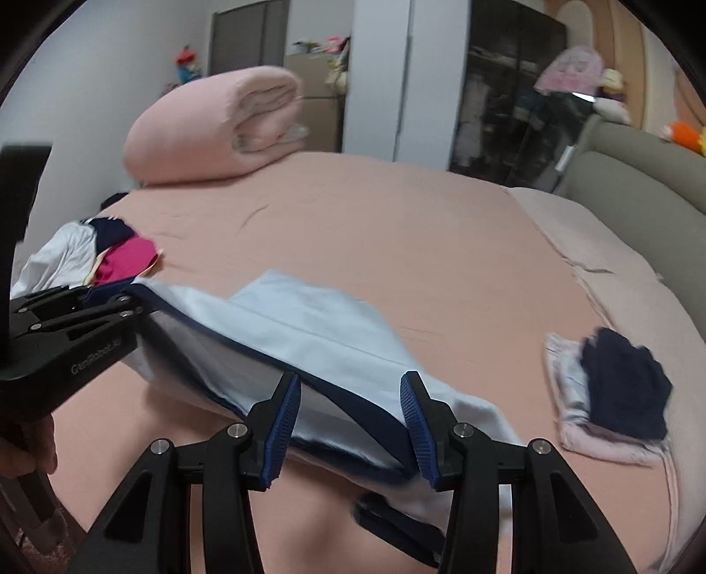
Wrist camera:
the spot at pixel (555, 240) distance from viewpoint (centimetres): 59
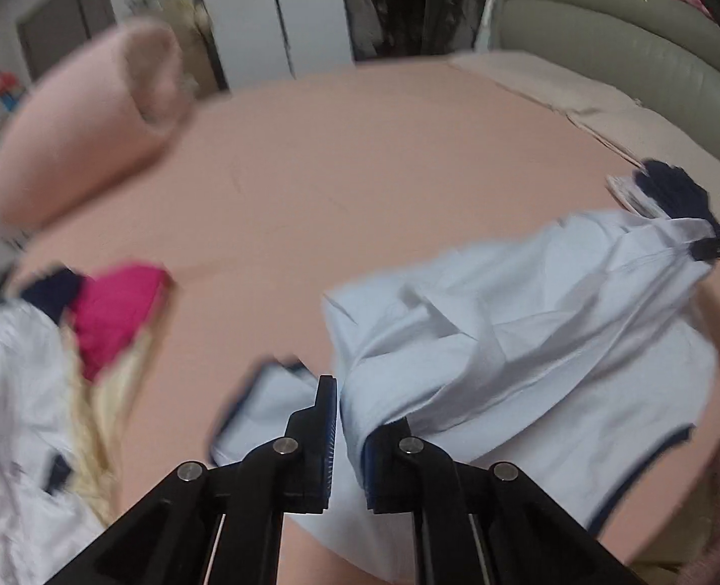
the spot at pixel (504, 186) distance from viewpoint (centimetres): 33
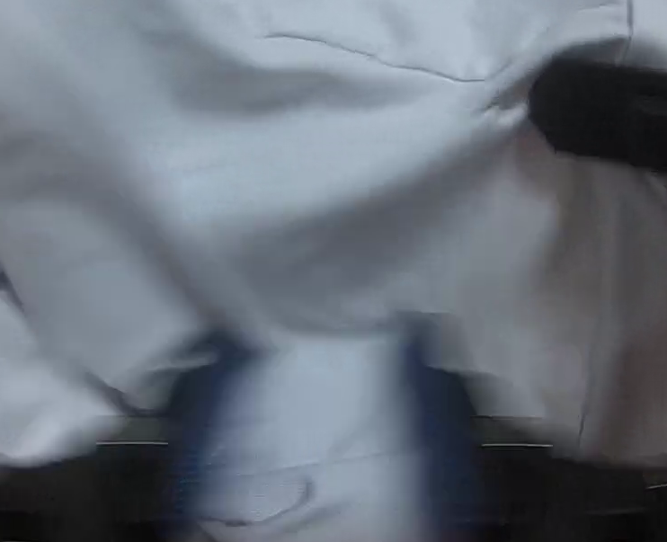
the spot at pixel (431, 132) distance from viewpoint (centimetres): 10
